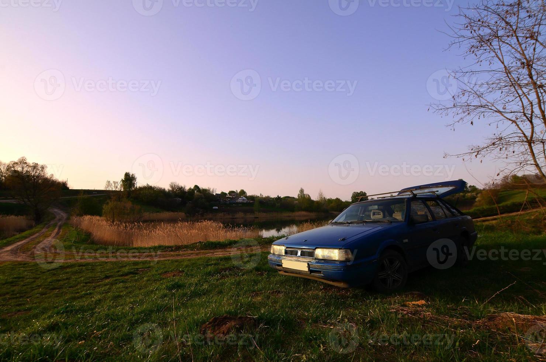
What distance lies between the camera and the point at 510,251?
22.4 feet

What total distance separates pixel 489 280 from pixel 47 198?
43.6 m

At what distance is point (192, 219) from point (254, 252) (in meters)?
33.9

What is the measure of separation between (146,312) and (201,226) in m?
13.3

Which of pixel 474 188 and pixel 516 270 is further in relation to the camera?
pixel 474 188

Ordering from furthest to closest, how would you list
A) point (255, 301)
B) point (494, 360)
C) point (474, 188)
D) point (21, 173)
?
point (21, 173)
point (474, 188)
point (255, 301)
point (494, 360)

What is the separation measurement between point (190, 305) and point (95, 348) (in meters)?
1.62

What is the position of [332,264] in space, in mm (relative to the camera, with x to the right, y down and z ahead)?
(888, 1233, 4031)

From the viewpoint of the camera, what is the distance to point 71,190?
70.5 m

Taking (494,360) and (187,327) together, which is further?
(187,327)

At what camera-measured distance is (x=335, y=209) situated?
56406mm

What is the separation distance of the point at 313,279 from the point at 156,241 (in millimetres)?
13063

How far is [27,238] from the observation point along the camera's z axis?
60.2 feet

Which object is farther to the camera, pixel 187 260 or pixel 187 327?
pixel 187 260

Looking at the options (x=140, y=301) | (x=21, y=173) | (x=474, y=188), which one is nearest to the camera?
(x=140, y=301)

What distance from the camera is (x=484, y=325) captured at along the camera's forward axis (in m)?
2.66

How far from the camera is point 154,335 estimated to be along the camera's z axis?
2975 mm

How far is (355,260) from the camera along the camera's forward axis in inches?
156

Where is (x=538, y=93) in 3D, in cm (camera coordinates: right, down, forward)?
(542, -179, 557)

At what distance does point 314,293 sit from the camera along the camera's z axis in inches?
172

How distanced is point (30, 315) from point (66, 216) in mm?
42321

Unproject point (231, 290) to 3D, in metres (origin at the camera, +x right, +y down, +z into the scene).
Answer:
(-0.76, 2.01, 5.03)

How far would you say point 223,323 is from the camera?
10.1 ft
